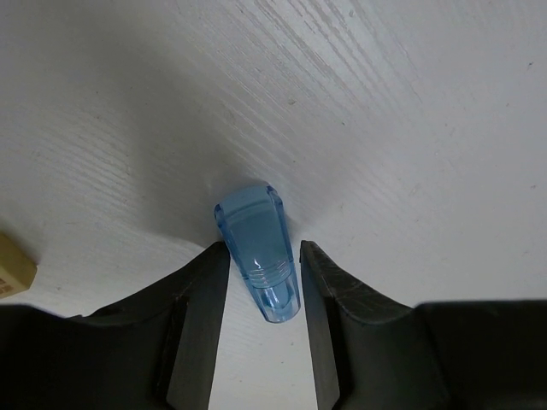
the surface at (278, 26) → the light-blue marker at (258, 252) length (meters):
0.080
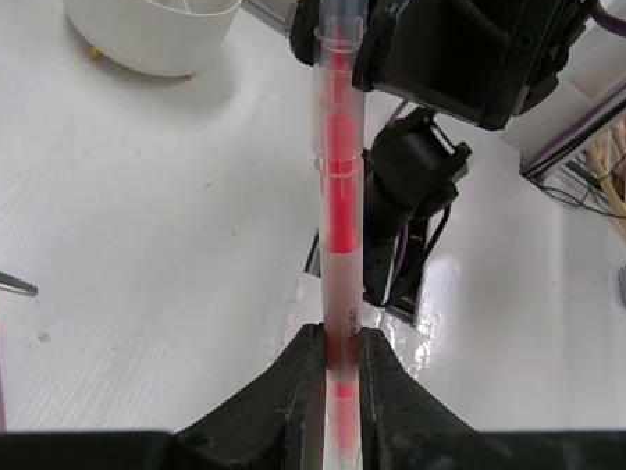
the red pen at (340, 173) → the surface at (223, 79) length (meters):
0.524
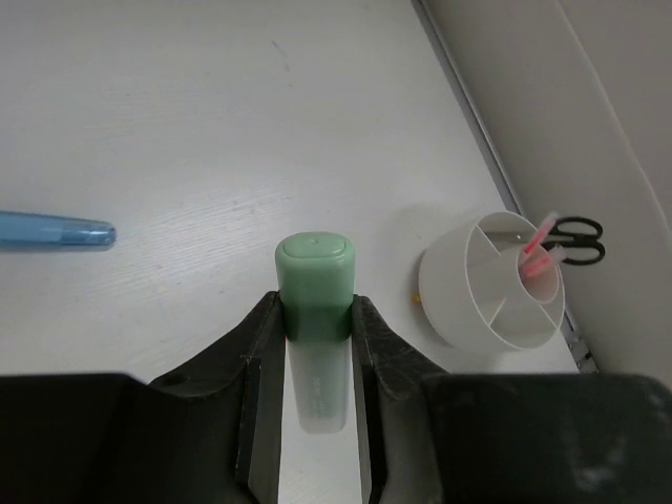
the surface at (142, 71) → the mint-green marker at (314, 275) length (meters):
0.374
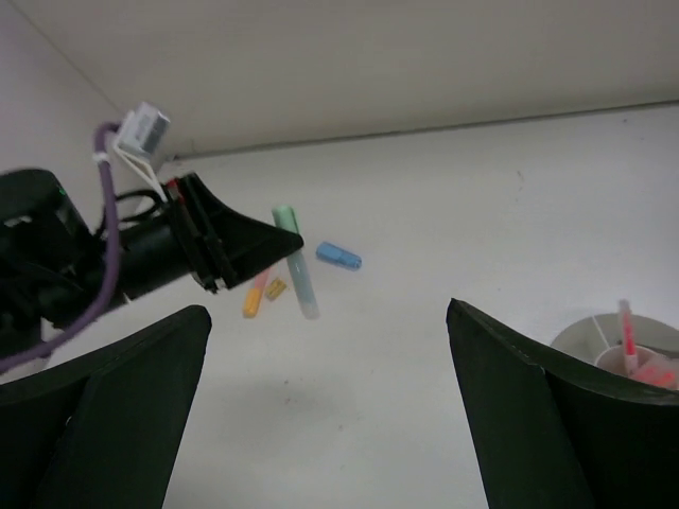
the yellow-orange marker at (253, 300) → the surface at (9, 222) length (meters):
0.448
